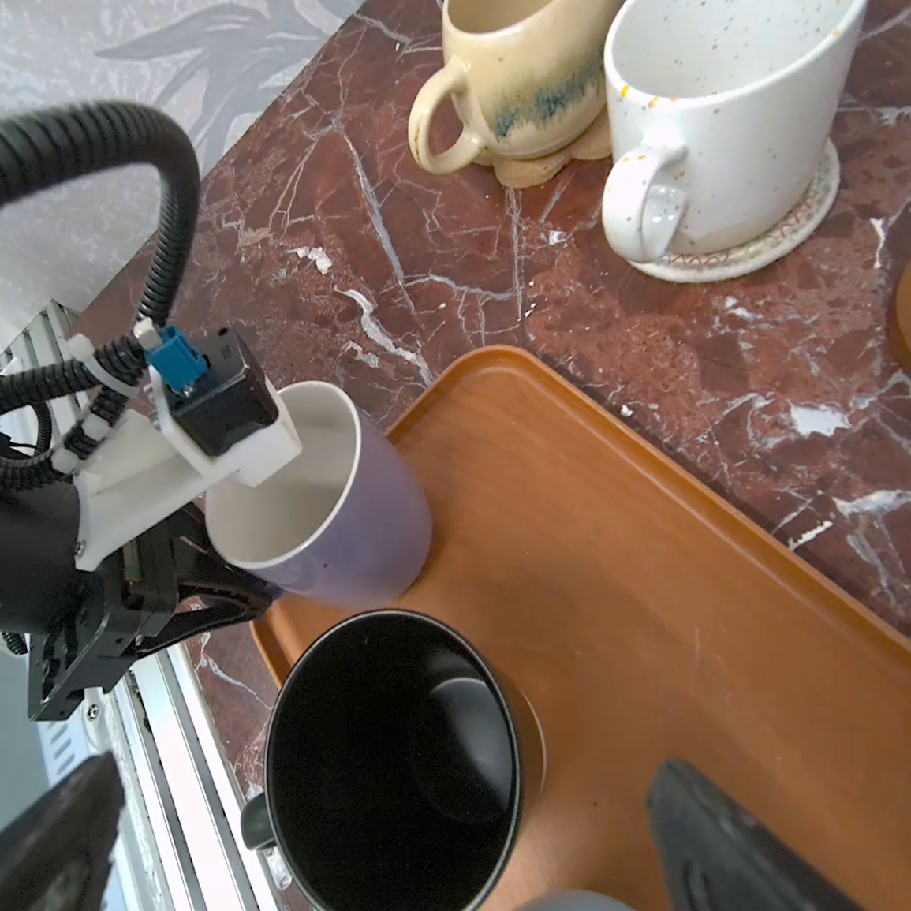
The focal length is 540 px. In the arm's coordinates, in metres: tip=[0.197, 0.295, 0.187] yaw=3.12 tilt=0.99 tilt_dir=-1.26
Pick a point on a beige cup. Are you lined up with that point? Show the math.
Beige cup: pixel (520, 76)
Spot straight below the gripper: (546, 758)
Gap right in the image ≈ 0.043 m (measured in the arm's xy plane; from this camera angle, the point appears left of the landing spot)
Gap up in the image ≈ 0.311 m
Image right, in the arm's axes = (cos(yaw), sin(yaw)) = (cos(3.12), sin(3.12)) = (-1.000, 0.022)
Image up, in the arm's axes = (-sin(yaw), cos(yaw)) = (-0.022, -1.000)
Move = gap right × image right + gap up × image up = 0.043 × (-1.000, 0.022) + 0.311 × (-0.022, -1.000) = (-0.050, -0.310) m
Target = tip + move = (0.197, 0.295) + (-0.050, -0.310) = (0.147, -0.015) m
Distance to move = √((-0.050)² + (-0.310)²) = 0.314 m
Lined up (within 0.02 m)? 0.314 ≥ 0.02, so no
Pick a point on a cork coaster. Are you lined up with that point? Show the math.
Cork coaster: pixel (515, 172)
Spot straight below the gripper: (546, 758)
Gap right in the image ≈ 0.028 m (measured in the arm's xy plane; from this camera angle, the point appears left of the landing spot)
Gap up in the image ≈ 0.329 m
Image right, in the arm's axes = (cos(yaw), sin(yaw)) = (cos(3.12), sin(3.12)) = (-1.000, 0.022)
Image up, in the arm's axes = (-sin(yaw), cos(yaw)) = (-0.022, -1.000)
Move = gap right × image right + gap up × image up = 0.028 × (-1.000, 0.022) + 0.329 × (-0.022, -1.000) = (-0.035, -0.328) m
Target = tip + move = (0.197, 0.295) + (-0.035, -0.328) = (0.162, -0.033) m
Distance to move = √((-0.035)² + (-0.328)²) = 0.330 m
Lined up (within 0.02 m)? 0.330 ≥ 0.02, so no
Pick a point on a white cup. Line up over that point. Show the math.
White cup: pixel (725, 73)
Spot straight below the gripper: (546, 758)
Gap right in the image ≈ 0.137 m
Gap up in the image ≈ 0.289 m
Image right, in the arm's axes = (cos(yaw), sin(yaw)) = (cos(3.12), sin(3.12)) = (-1.000, 0.022)
Image up, in the arm's axes = (-sin(yaw), cos(yaw)) = (-0.022, -1.000)
Move = gap right × image right + gap up × image up = 0.137 × (-1.000, 0.022) + 0.289 × (-0.022, -1.000) = (-0.143, -0.286) m
Target = tip + move = (0.197, 0.295) + (-0.143, -0.286) = (0.054, 0.009) m
Distance to move = √((-0.143)² + (-0.286)²) = 0.320 m
Already lined up (within 0.02 m)? 0.320 ≥ 0.02, so no
